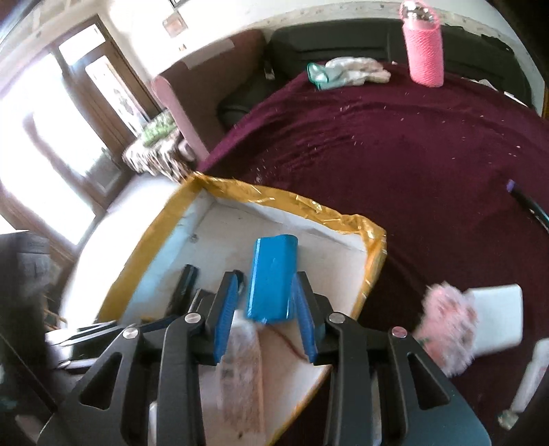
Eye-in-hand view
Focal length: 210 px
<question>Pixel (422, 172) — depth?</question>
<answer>0.169 meters</answer>
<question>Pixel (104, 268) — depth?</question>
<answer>1.559 meters</answer>
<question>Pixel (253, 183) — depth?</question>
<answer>0.244 meters</answer>
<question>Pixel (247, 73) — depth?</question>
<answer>1.189 meters</answer>
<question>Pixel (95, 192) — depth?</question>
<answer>2.133 meters</answer>
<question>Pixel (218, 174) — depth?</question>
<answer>0.265 meters</answer>
